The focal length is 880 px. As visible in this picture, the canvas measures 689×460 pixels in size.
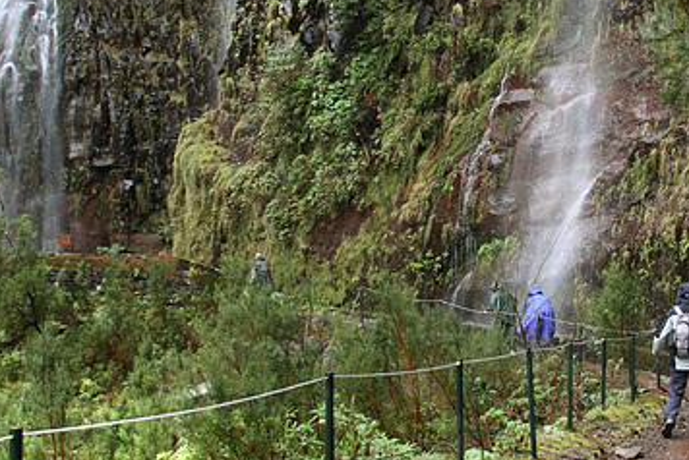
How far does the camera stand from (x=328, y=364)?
8.19 meters

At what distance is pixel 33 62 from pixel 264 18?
435 inches

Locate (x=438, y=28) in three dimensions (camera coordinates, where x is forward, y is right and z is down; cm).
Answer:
(2158, 233, -503)

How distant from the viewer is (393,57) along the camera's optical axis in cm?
2233

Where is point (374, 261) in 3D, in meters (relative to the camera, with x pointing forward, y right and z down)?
(19.73, 0.69, 0.71)

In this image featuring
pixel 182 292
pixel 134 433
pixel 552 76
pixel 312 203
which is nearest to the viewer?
pixel 134 433

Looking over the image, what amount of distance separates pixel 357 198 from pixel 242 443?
53.2 ft

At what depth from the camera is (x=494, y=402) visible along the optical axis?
8277 millimetres

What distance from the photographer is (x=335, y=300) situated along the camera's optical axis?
19604 millimetres

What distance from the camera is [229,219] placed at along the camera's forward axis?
84.1 feet

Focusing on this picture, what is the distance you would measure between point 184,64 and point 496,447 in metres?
27.7

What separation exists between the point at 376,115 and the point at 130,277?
826 cm

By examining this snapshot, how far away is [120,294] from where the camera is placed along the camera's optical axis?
12.2 meters

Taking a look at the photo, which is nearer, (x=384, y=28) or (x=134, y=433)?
(x=134, y=433)

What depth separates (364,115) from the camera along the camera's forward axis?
22.3 m

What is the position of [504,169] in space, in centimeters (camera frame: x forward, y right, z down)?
(1778, 328, -125)

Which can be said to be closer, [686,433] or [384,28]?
[686,433]

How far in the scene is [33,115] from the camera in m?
33.5

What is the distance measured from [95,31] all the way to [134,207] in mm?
6934

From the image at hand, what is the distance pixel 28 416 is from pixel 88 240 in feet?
91.1

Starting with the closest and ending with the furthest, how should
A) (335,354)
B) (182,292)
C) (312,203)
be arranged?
(335,354), (182,292), (312,203)

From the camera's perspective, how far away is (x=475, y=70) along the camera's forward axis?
20.5 m

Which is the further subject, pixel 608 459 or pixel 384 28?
pixel 384 28
